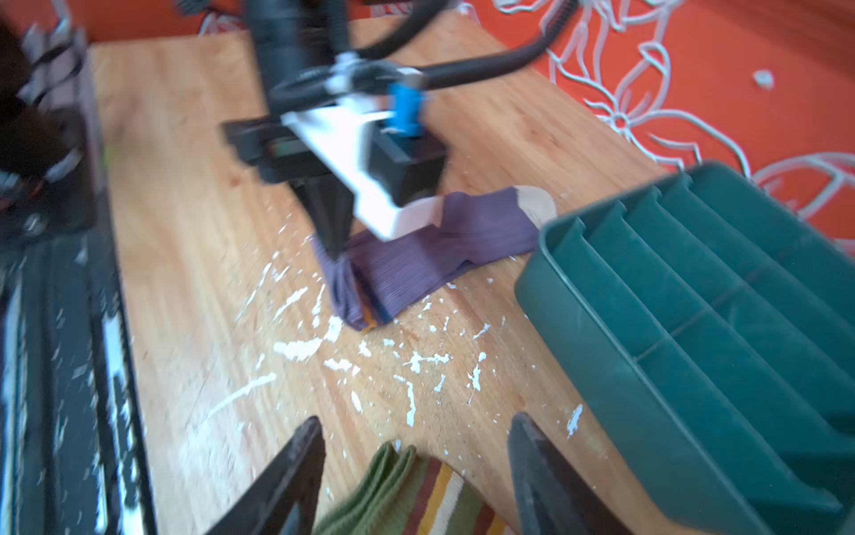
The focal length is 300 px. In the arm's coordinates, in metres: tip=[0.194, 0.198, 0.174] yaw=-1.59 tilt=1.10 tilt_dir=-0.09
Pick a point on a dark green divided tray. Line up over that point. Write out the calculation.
Dark green divided tray: at (601, 333)
Where the gripper would land: (387, 462)
Error right in the picture: about 0.149 m
Error up in the picture: about 0.072 m
Picture right, in the arm's axes = (cos(yaw), sin(yaw)) = (cos(-1.59), sin(-1.59)) = (-0.019, -1.000)
Picture up, in the arm's axes = (-sin(yaw), cos(yaw)) = (1.000, -0.019)
Move = error right * picture right + error up * picture up = 0.149 * (-0.019, -1.000) + 0.072 * (1.000, -0.019) = (0.069, -0.150) m
Goal = tip + move = (0.194, 0.198) + (0.069, -0.150) = (0.263, 0.048) m
Distance to move = sqrt(0.069^2 + (-0.150)^2) = 0.165 m
Lined up to begin with (within 0.02 m)? 0.165 >= 0.02, so no
